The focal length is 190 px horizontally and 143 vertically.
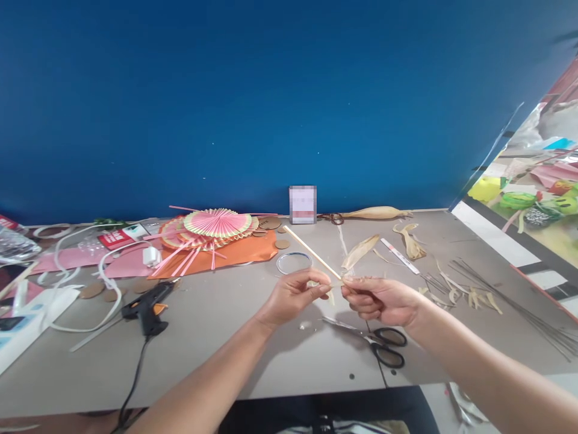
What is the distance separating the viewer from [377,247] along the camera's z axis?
1.615ft

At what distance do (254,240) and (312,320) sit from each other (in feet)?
0.947

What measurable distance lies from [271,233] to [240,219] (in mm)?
102

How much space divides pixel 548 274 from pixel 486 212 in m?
0.239

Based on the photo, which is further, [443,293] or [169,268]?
[169,268]

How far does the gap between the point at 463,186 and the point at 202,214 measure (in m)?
0.766

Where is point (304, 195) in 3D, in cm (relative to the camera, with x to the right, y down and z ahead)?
(4.7, -8.3, 56.3)

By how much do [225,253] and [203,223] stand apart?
0.391 ft

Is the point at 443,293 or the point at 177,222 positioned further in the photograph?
the point at 177,222

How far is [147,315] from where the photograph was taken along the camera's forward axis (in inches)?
15.50

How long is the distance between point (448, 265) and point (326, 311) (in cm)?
32.7

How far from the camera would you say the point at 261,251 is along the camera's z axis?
0.518 m

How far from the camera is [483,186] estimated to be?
489mm

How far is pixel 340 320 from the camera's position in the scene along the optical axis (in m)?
0.360

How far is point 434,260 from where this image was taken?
0.447 metres

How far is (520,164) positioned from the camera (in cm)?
55.8

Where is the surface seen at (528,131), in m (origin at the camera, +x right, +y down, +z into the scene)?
(2.504, -1.192, 1.736)

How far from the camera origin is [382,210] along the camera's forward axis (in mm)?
565

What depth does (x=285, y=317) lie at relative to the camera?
27.1 centimetres

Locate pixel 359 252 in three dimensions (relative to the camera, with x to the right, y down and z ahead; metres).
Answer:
(0.181, 0.121, 0.485)
